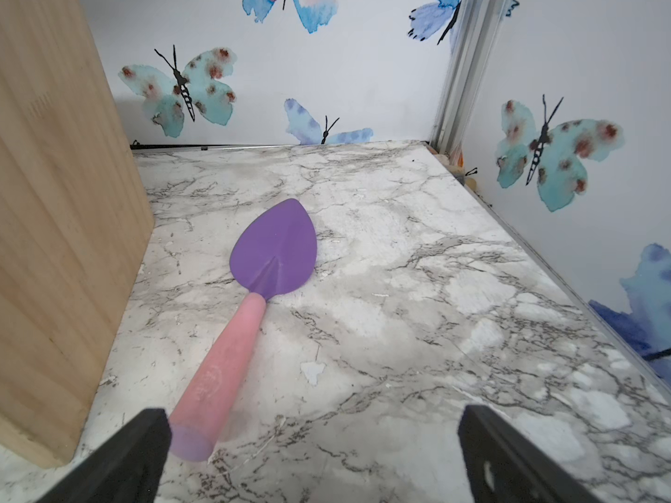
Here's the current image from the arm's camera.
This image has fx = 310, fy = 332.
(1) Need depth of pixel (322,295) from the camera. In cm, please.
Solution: Approx. 24.8 centimetres.
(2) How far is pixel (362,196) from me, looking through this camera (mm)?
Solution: Approx. 357 millimetres.
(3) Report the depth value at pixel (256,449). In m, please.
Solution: Approx. 0.166 metres.
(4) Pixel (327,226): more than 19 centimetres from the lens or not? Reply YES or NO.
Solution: YES.
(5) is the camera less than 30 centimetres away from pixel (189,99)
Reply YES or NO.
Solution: NO.
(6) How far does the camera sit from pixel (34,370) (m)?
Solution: Approx. 0.129 metres.
